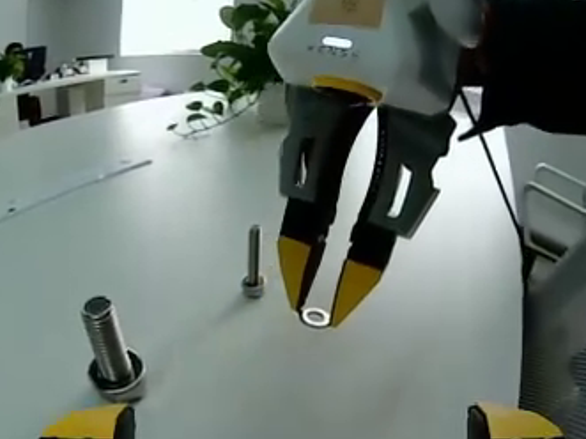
What is the depth value of the spot at pixel (x=20, y=9)?
1: 184.2 cm
2: 347.0 cm
2
Camera distance of the spot at pixel (x=176, y=32)?
1: 330.5 cm
2: 185.7 cm
1
Which of the spot at pixel (x=229, y=383) and the spot at pixel (x=323, y=69) is the camera farther from?
1: the spot at pixel (x=229, y=383)
2: the spot at pixel (x=323, y=69)
1
